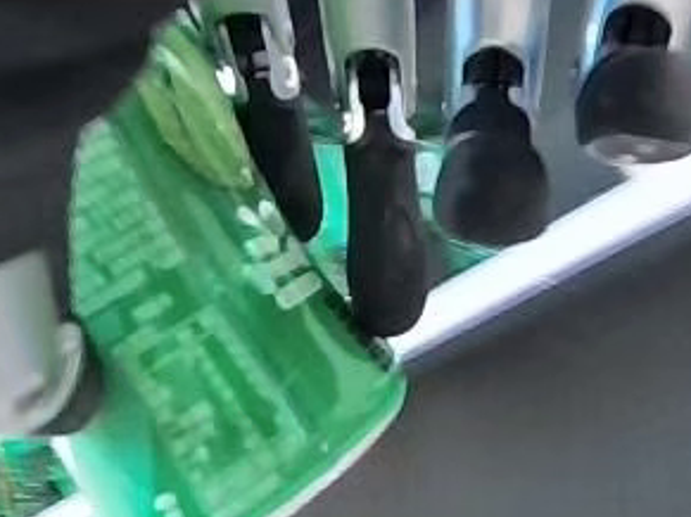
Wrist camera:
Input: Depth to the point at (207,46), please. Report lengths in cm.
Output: 13.5
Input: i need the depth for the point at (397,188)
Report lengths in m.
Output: 0.127
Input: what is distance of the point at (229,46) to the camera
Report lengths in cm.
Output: 13.5
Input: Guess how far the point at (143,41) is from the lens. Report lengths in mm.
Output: 68
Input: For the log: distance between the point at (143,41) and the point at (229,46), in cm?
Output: 7.0
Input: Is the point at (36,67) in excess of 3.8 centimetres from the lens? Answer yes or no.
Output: yes
